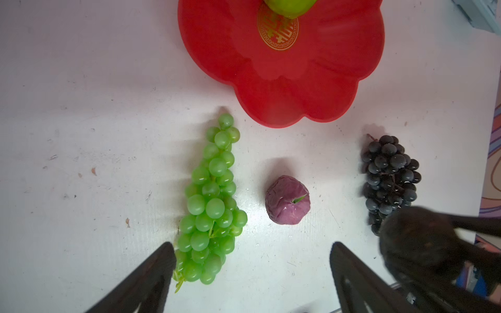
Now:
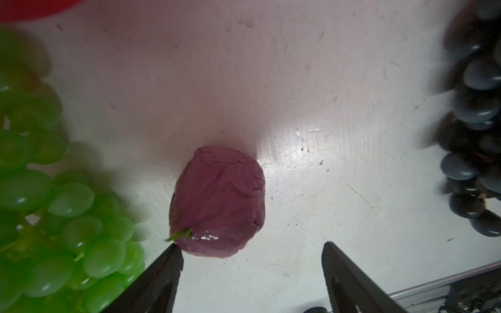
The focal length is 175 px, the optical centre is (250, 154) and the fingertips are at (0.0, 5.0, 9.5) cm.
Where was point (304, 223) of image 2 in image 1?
[308, 232]
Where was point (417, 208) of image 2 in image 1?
[358, 231]
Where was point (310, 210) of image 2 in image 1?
[312, 223]
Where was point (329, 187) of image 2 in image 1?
[322, 210]
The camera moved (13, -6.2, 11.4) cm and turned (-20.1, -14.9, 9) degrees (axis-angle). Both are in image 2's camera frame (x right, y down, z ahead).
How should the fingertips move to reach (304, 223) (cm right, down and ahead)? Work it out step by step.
Match in image 1: (308, 232)
Lens distortion: small, but non-square pixels can throw off triangulation
Depth ≈ 16.0 cm
Right of the camera ≈ 4.9 cm
Down from the camera ≈ 5.9 cm
Offset = (right, down, depth) - fingertips = (4.9, 5.9, 16.0) - (0.0, 5.0, 9.5) = (4.9, 0.9, 6.5) cm
Between the fingers? no
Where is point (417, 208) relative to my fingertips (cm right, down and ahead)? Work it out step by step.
Match in image 1: (358, 231)
Lens distortion: small, but non-square pixels can throw off triangulation
Depth ≈ 16.7 cm
Right of the camera ≈ 15.9 cm
Down from the camera ≈ 4.9 cm
Offset = (right, down, depth) - fingertips = (15.9, 4.9, 16.7) - (0.0, 5.0, 9.5) = (15.9, -0.1, 7.2) cm
Between the fingers? no
